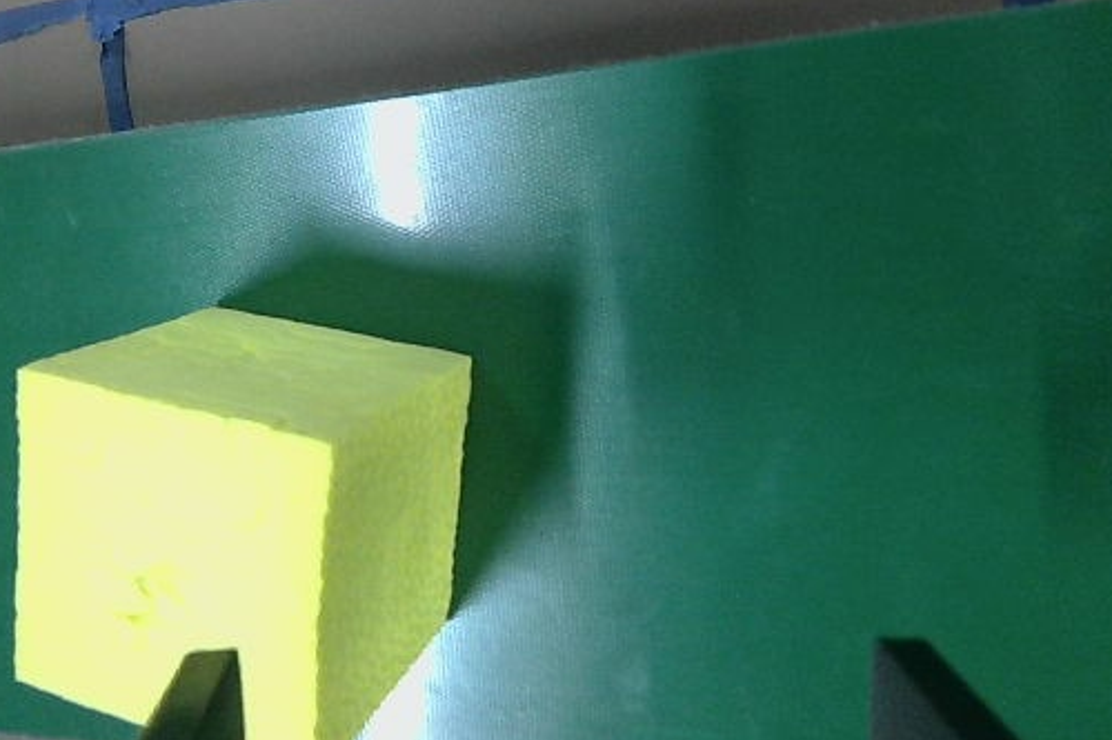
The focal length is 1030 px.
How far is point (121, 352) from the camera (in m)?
0.193
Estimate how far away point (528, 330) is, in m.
0.204
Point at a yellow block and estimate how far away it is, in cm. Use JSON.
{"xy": [239, 478], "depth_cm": 16.7}
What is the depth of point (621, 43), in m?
0.254
